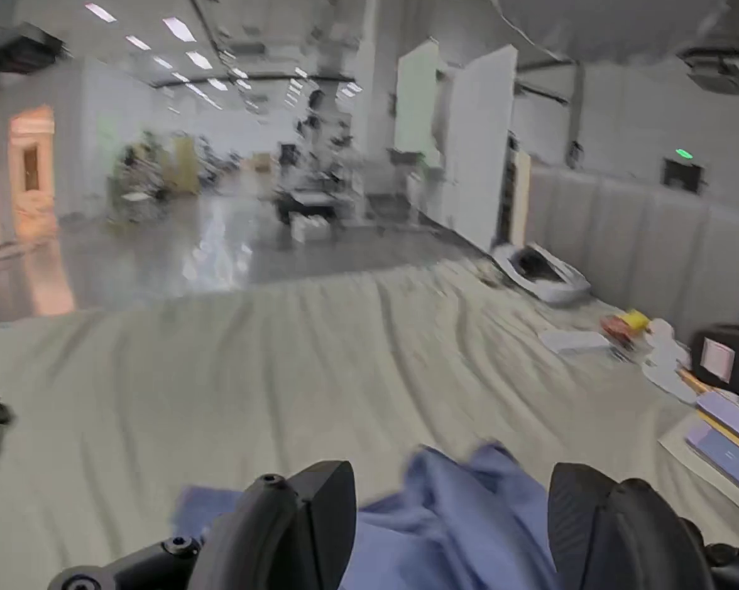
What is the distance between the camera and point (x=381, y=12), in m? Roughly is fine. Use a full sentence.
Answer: The range from the camera to point (x=381, y=12) is 4.73 m.
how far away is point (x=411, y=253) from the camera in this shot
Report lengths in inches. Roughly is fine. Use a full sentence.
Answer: The estimated depth of point (x=411, y=253) from the camera is 125 in.
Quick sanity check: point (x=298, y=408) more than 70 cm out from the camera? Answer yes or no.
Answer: No
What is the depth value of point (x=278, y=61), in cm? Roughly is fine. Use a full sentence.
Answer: The camera sees point (x=278, y=61) at a depth of 597 cm.
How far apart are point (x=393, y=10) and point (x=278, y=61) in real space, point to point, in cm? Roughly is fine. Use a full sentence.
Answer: Point (x=393, y=10) and point (x=278, y=61) sit about 244 cm from each other.
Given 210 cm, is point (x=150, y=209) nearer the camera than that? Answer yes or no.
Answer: No
